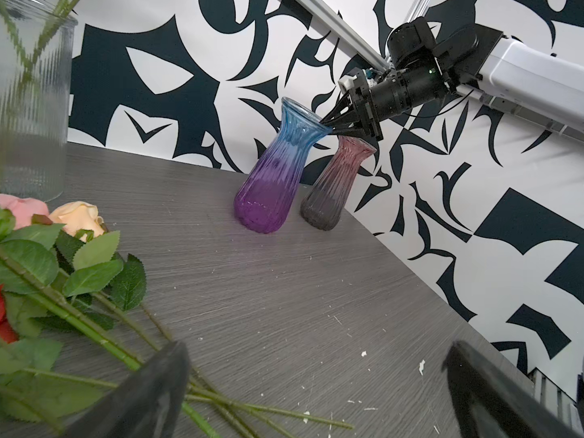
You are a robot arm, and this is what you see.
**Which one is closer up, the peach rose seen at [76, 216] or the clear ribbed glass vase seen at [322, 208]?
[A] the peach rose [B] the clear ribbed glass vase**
A

